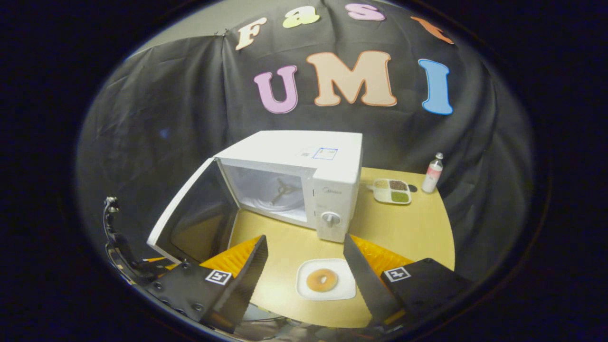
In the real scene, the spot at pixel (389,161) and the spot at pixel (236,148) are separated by 0.65 meters, point to point.
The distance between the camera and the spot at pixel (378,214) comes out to 0.45 meters.
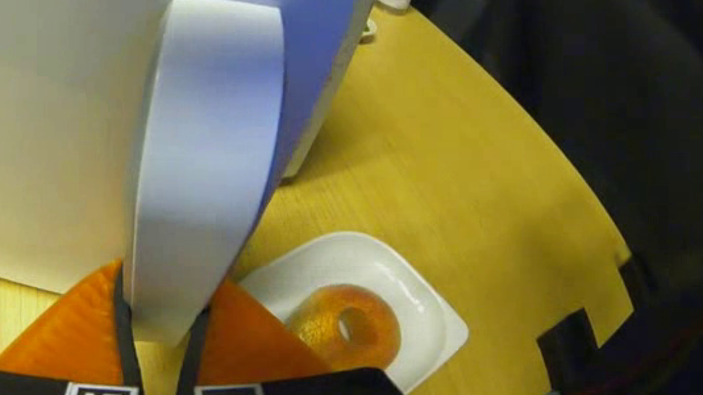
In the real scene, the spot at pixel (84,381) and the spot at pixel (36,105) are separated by 0.08 meters, point to point.
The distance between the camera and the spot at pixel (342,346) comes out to 0.23 meters.
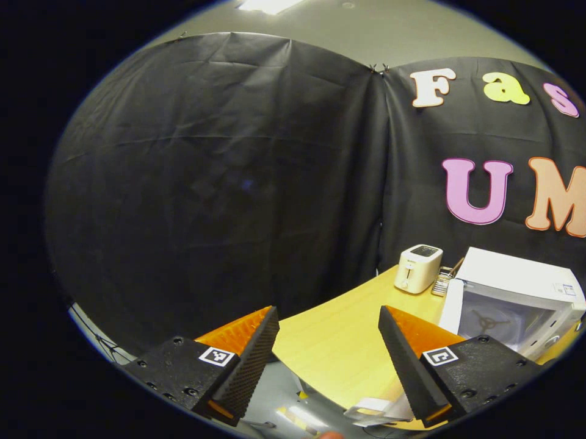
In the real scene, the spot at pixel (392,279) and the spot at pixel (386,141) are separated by 0.74 meters, point to point.
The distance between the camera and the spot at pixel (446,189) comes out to 0.62 meters.
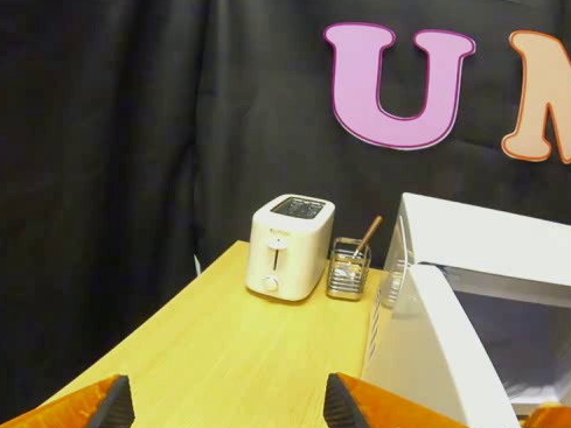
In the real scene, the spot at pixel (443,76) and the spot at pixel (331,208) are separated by 0.39 meters, point to point.
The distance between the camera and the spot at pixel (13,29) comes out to 0.37 meters.
